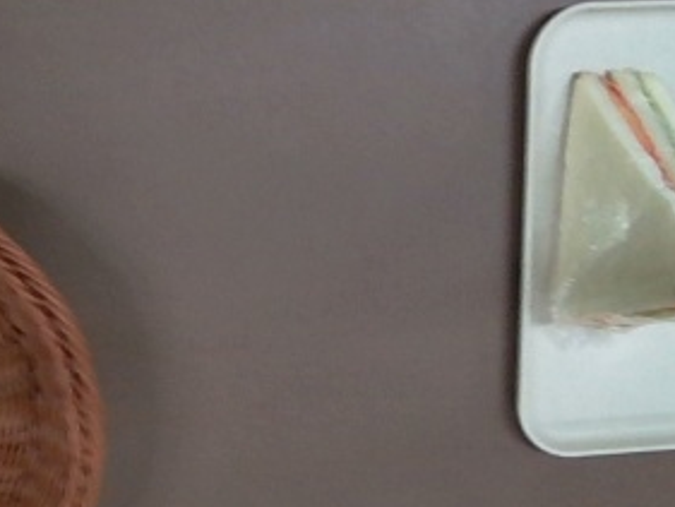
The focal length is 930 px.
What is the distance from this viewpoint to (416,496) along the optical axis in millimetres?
585

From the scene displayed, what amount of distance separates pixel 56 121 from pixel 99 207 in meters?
0.054

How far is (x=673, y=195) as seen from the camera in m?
0.504

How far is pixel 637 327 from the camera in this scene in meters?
0.591

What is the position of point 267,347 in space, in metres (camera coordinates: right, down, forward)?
(-0.042, 0.055, 0.546)

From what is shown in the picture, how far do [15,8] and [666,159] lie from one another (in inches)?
13.87

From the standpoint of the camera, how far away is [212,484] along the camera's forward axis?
556mm

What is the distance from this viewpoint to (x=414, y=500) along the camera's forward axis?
0.585 m

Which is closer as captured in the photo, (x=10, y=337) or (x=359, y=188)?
(x=10, y=337)

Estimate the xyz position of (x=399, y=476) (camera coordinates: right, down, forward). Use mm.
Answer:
(36, 135, 580)

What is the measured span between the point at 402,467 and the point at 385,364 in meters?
0.067

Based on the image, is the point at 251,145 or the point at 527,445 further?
the point at 527,445

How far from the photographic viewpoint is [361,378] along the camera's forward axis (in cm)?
56.2

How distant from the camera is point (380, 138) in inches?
21.08

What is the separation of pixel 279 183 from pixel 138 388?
144 mm

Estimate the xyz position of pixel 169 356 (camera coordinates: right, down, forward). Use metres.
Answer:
(-0.098, 0.060, 0.534)

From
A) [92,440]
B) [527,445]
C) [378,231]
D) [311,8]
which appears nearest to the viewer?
[92,440]

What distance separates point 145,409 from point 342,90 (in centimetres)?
21.6

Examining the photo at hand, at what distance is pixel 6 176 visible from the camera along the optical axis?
19.43 inches

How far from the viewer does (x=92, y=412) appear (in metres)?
0.475

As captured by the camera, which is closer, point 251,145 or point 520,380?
point 251,145

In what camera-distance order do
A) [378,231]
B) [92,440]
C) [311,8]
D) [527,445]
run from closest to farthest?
[92,440] → [311,8] → [378,231] → [527,445]
